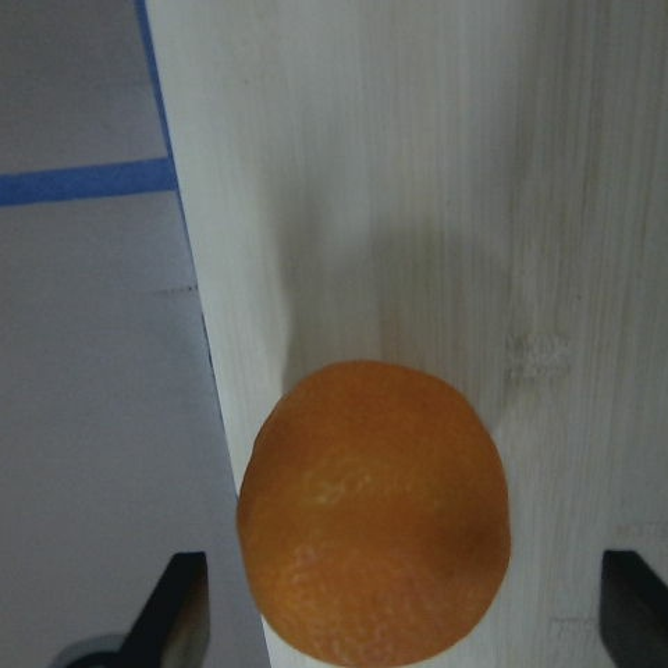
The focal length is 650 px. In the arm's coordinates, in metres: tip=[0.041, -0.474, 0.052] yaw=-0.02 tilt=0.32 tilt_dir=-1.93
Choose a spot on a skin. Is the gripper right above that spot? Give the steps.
Skin: pixel (401, 633)
Where the gripper would land: (398, 568)
Gap right in the picture ~ 0.001 m
Gap up in the picture ~ -0.006 m
Picture right, in the arm's axes = (cos(yaw), sin(yaw)) = (cos(-0.02), sin(-0.02)) = (1.000, -0.020)
Picture up, in the arm's axes = (-sin(yaw), cos(yaw)) = (0.020, 1.000)
Move = gap right * picture right + gap up * picture up = 0.001 * (1.000, -0.020) + (-0.006) * (0.020, 1.000) = (0.001, -0.006) m
Target = tip + move = (0.041, -0.474) + (0.001, -0.006) = (0.042, -0.480) m
Length of the move = sqrt(0.001**2 + (-0.006)**2) = 0.006 m
Lined up (within 0.02 m)? 0.006 < 0.02, so yes
